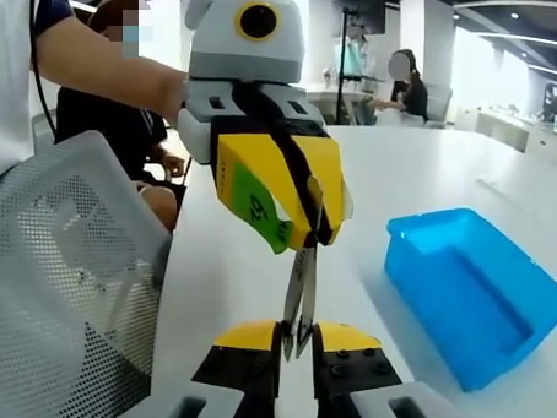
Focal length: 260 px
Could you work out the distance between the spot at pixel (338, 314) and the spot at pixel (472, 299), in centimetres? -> Roughly 13.6 cm
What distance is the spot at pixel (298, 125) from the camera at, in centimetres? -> Roughly 12.0 cm
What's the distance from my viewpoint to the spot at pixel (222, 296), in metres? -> Roughly 0.216 m
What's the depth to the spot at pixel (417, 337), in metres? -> Roughly 0.165 m
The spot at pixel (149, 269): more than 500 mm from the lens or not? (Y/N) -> N
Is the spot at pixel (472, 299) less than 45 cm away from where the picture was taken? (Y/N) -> Y
